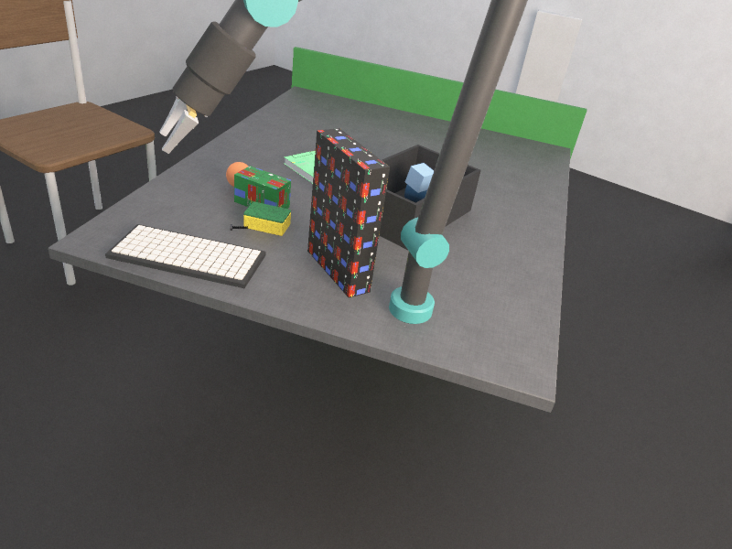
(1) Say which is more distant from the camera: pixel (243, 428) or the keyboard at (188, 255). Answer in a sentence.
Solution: Pixel (243, 428) sits farther back.
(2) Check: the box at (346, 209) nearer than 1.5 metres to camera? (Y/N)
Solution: Y.
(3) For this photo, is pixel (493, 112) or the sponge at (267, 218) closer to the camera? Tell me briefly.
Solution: The sponge at (267, 218), I think.
